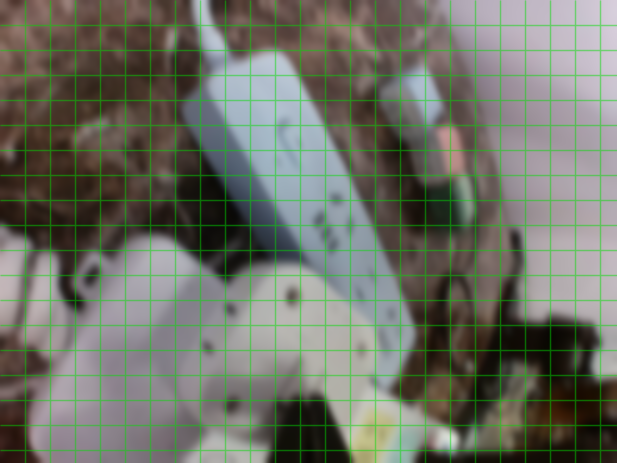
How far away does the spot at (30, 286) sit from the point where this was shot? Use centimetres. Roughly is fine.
7 centimetres.
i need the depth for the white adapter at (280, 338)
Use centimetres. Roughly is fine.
9 centimetres.
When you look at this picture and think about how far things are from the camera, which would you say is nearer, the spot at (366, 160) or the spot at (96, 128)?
The spot at (96, 128).
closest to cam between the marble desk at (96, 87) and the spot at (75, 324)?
The spot at (75, 324).
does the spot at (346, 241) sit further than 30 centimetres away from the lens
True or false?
False.
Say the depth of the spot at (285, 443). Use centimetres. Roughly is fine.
7 centimetres.
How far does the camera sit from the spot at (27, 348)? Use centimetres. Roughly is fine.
8 centimetres.
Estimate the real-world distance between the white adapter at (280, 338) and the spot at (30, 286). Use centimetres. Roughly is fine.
7 centimetres.
